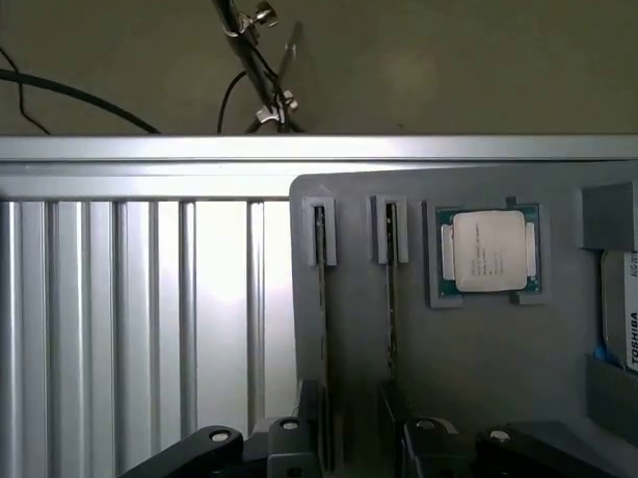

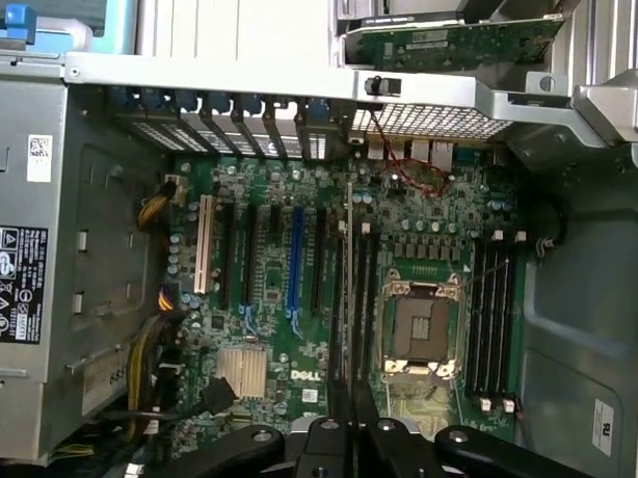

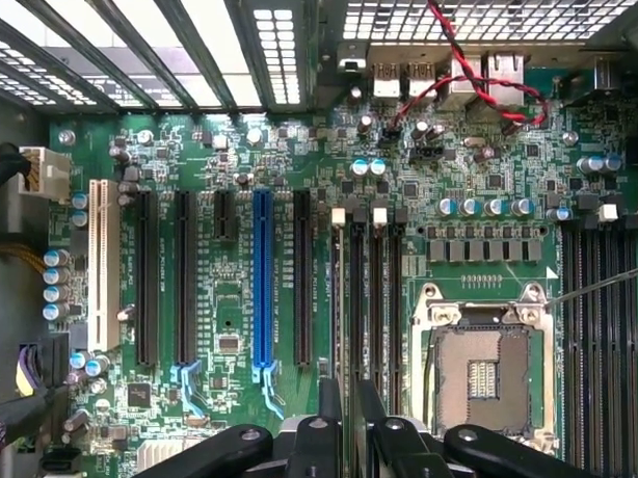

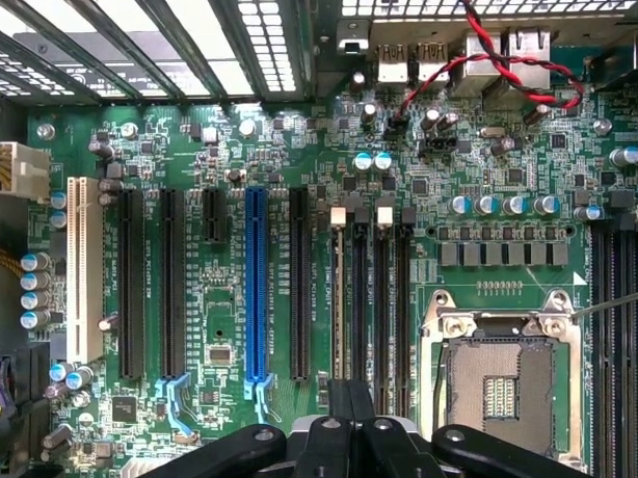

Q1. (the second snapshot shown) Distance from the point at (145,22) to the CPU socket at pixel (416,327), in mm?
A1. roughly 386 millimeters

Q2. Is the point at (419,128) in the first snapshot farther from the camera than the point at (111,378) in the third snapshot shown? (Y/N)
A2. Y

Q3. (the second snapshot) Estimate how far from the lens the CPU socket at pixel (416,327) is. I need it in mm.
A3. roughly 368 millimeters

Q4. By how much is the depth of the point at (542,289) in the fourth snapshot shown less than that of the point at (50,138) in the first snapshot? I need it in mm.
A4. 40 millimeters

